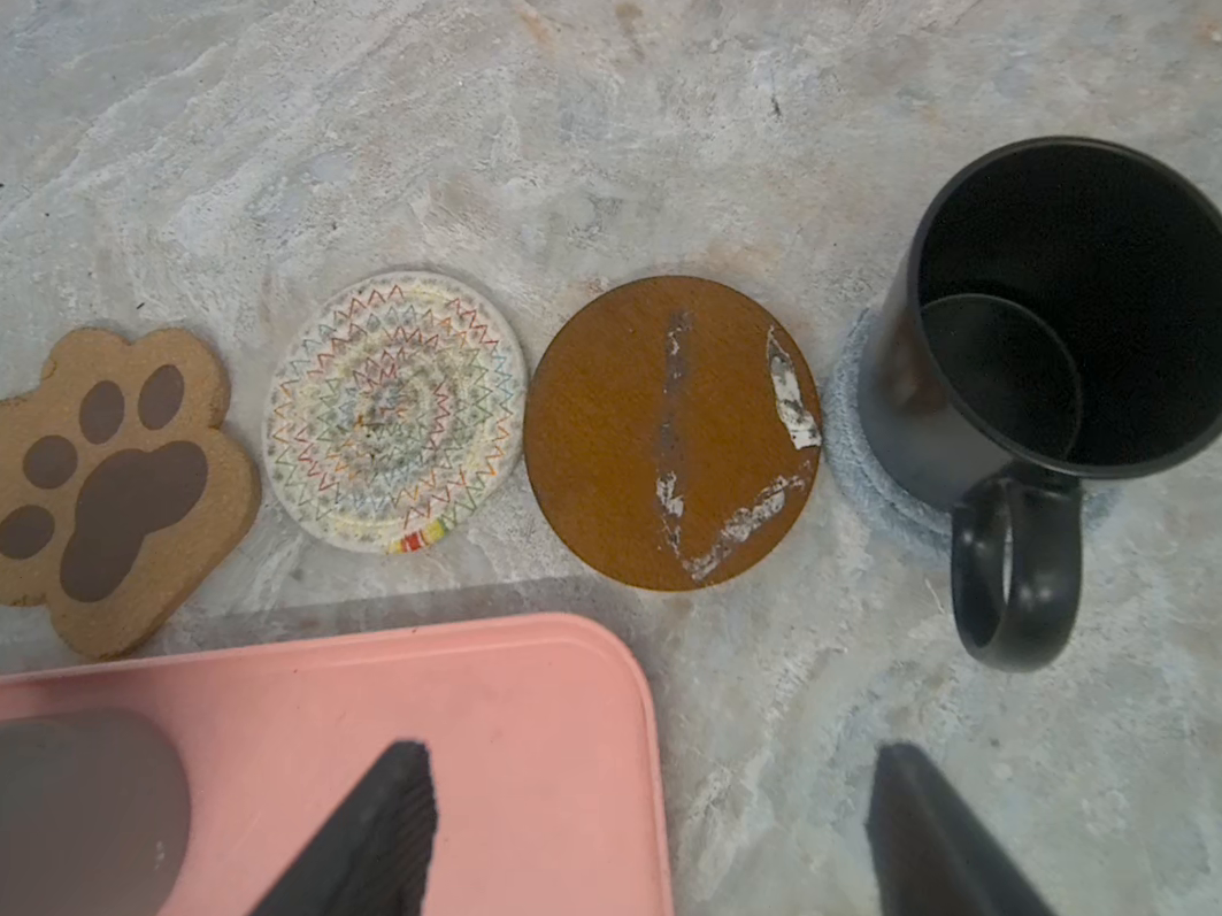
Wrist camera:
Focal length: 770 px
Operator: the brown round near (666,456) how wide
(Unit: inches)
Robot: about 4.2 in
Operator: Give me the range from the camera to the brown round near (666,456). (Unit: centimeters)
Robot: about 27.8 cm
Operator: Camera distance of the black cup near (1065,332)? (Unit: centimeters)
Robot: about 26.6 cm
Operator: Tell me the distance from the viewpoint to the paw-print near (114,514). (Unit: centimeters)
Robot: about 30.3 cm
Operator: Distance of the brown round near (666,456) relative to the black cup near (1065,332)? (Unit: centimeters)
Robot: about 14.4 cm
